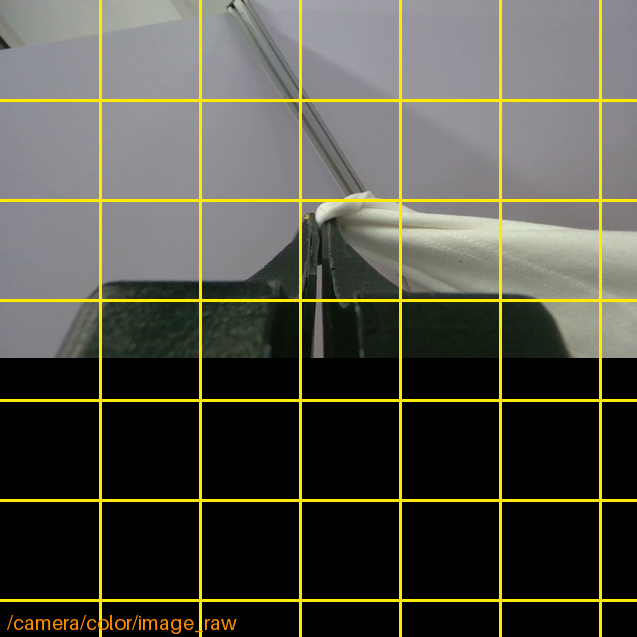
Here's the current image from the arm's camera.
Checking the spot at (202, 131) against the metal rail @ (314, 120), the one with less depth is the spot at (202, 131).
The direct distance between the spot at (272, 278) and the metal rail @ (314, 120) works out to 545 mm.
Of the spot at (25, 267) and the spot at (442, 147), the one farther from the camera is the spot at (442, 147).
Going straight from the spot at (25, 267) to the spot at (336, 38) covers 486 mm.
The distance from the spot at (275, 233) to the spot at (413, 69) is 330 mm.
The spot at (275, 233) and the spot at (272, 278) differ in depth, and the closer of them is the spot at (272, 278).
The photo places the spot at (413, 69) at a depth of 496 mm.
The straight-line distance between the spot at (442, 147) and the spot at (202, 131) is 381 mm.
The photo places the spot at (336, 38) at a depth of 523 mm.
